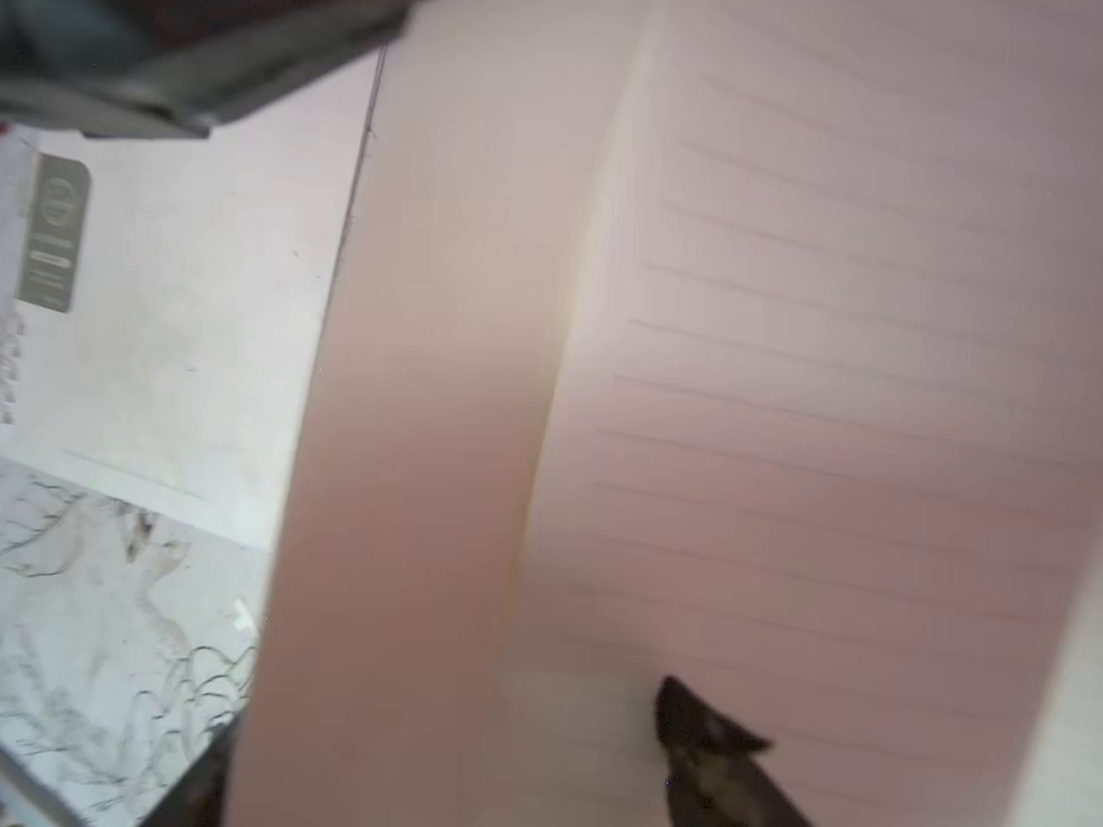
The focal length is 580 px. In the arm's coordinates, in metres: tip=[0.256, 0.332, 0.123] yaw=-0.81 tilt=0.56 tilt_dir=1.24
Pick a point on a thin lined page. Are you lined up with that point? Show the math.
Thin lined page: pixel (954, 261)
Spot straight below the gripper: (564, 571)
Gap right in the picture ≈ 0.075 m
Gap up in the picture ≈ 0.072 m
Picture right, in the arm's axes = (cos(yaw), sin(yaw)) = (cos(-0.81), sin(-0.81)) = (0.689, -0.724)
Picture up, in the arm's axes = (-sin(yaw), cos(yaw)) = (0.724, 0.689)
Move = gap right * picture right + gap up * picture up = 0.075 * (0.689, -0.724) + 0.072 * (0.724, 0.689) = (0.104, -0.005) m
Target = tip + move = (0.256, 0.332) + (0.104, -0.005) = (0.360, 0.327) m
Distance to move = sqrt(0.104^2 + (-0.005)^2) = 0.104 m
Lined up (within 0.02 m)? 0.104 >= 0.02, so no
